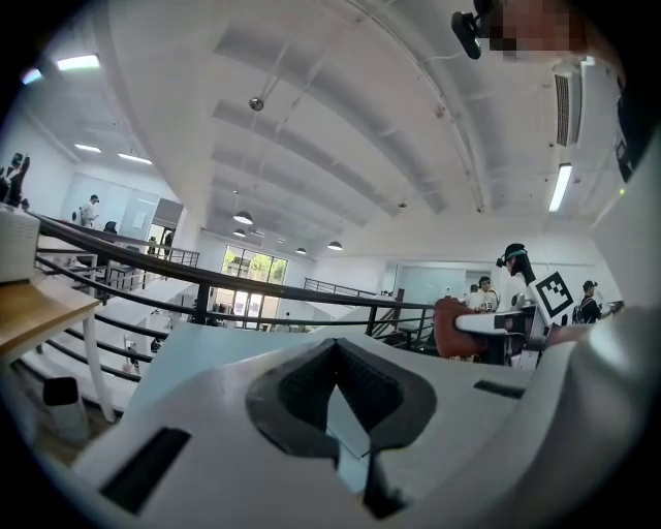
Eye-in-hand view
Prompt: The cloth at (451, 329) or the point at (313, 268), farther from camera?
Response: point at (313, 268)

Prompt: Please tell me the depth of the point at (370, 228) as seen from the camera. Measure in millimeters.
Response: 5448

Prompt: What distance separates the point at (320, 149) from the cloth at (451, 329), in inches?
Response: 147.0

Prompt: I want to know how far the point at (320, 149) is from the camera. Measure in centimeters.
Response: 291.7

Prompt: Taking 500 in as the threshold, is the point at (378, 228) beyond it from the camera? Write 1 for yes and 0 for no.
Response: 0

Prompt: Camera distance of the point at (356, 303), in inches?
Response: 52.9

